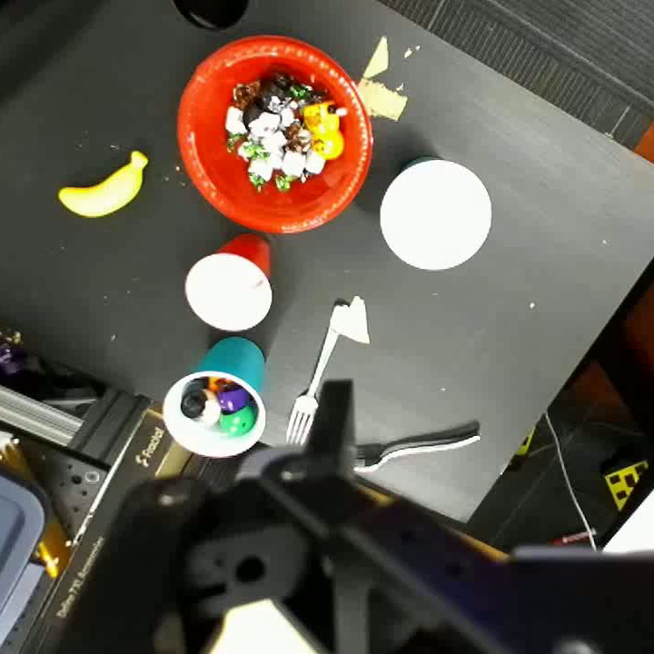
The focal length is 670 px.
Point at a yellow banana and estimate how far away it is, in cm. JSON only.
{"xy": [106, 187], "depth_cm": 65.0}
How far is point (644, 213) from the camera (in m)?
0.723
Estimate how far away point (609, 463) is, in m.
1.818
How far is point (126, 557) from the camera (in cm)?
9.3
